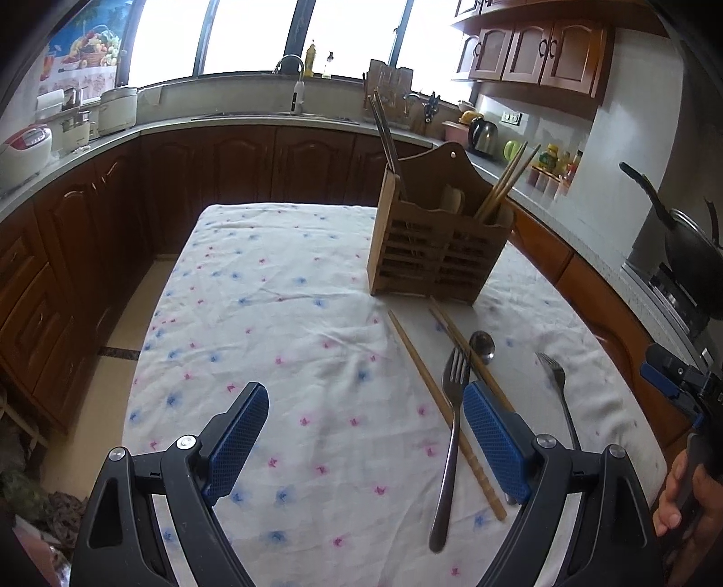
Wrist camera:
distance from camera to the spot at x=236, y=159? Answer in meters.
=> 1.017
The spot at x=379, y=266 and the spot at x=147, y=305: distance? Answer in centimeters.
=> 128.7
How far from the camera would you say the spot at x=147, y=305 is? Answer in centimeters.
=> 102.9
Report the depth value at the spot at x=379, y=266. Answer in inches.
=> 11.9
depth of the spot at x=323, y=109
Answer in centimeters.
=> 134.7
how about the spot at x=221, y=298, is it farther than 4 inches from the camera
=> yes
